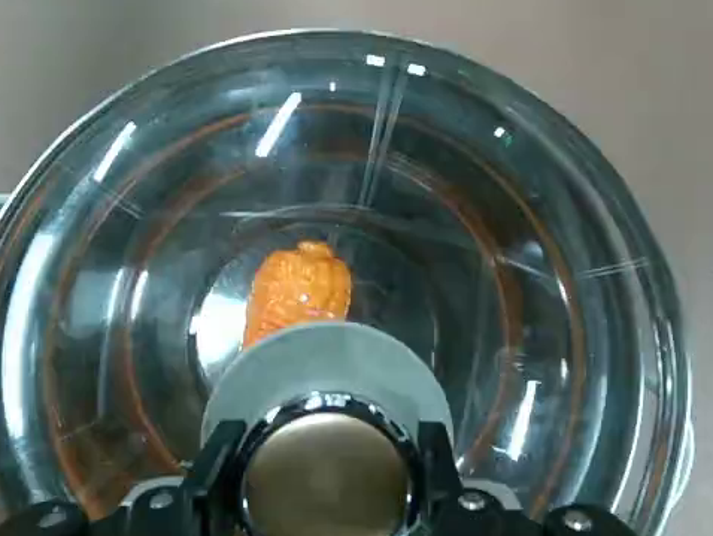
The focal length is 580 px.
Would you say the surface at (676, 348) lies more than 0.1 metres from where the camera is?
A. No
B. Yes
B.

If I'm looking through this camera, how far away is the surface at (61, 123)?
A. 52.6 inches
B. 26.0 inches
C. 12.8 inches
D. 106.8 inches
C.

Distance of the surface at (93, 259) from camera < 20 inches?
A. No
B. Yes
B.

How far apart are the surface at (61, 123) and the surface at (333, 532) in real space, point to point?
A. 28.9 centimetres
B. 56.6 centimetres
A.

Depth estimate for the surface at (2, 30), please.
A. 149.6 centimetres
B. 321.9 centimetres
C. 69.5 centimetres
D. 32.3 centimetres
D.

